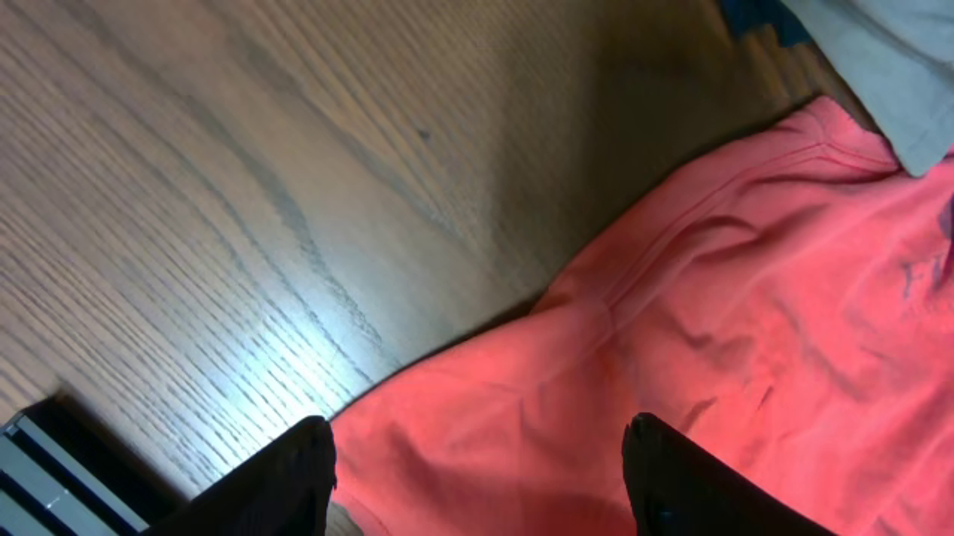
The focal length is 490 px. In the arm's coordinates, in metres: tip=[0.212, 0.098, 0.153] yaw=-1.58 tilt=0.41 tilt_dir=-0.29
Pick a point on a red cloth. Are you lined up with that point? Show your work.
Red cloth: pixel (747, 317)
Where the gripper would land: (442, 313)
Offset right in the image ≈ 0.172 m
Offset up in the image ≈ -0.003 m
Image right, in the arm's axes = (cos(yaw), sin(yaw)) = (cos(-1.58), sin(-1.58)) = (-0.009, -1.000)
Image up, in the arm's axes = (-sin(yaw), cos(yaw)) = (1.000, -0.009)
Move = offset right × image right + offset up × image up = 0.172 × (-0.009, -1.000) + (-0.003) × (1.000, -0.009) = (-0.005, -0.172) m
Goal = tip + move = (0.212, 0.098) + (-0.005, -0.172) = (0.207, -0.074) m
Length of the move = √((-0.005)² + (-0.172)²) = 0.172 m
Lined up (within 0.02 m)? 0.172 ≥ 0.02, so no
